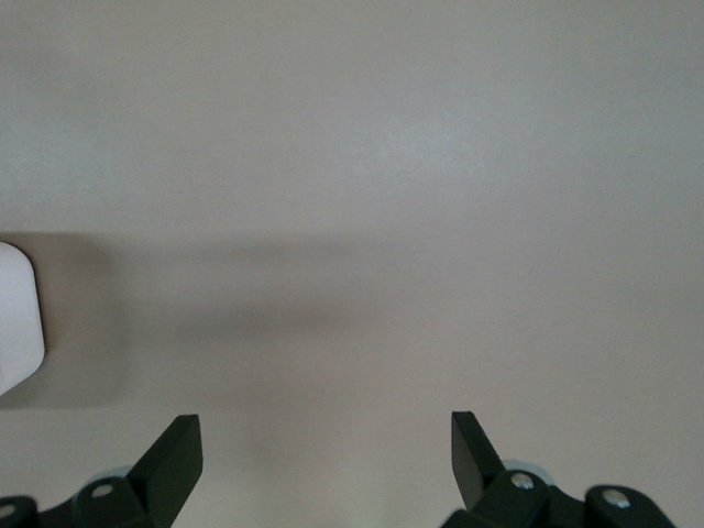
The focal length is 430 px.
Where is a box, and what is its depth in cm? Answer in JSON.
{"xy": [18, 319], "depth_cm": 52.5}
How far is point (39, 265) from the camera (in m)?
0.581
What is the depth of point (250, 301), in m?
0.586
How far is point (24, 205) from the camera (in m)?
0.566
